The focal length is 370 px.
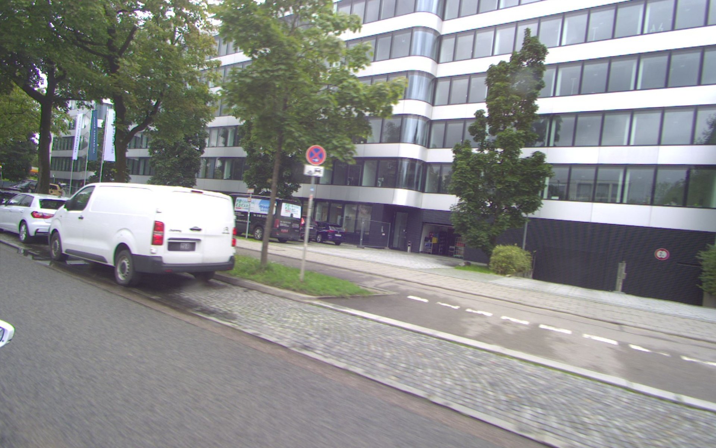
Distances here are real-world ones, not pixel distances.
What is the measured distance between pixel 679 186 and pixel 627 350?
2506 cm

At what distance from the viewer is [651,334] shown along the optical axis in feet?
23.3

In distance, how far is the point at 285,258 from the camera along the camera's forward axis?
1226 cm

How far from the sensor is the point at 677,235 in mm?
19983

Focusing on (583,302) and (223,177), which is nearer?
(583,302)

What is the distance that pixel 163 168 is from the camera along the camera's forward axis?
111 feet

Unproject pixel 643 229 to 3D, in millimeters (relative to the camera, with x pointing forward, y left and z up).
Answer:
(20819, -16068, 277)

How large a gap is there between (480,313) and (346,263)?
589cm

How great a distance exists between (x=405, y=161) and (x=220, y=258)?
70.1 feet

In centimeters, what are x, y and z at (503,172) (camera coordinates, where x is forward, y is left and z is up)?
(1957, -765, 315)

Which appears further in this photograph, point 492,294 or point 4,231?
point 4,231

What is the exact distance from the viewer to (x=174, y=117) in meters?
13.6

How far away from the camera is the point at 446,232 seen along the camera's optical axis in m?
32.0

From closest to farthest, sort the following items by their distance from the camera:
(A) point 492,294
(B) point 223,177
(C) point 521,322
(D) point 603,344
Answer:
1. (D) point 603,344
2. (C) point 521,322
3. (A) point 492,294
4. (B) point 223,177

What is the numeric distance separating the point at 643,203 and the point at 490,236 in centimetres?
1356

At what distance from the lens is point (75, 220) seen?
26.7 ft

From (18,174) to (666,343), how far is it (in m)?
79.7

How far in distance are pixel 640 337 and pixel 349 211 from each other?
80.2 feet

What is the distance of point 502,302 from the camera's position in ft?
28.2

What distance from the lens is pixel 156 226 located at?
6338 millimetres

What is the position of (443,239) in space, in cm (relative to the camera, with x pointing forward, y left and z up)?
(3182, -722, -45)

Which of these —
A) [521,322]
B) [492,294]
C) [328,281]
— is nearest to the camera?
[521,322]

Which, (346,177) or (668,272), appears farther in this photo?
(346,177)
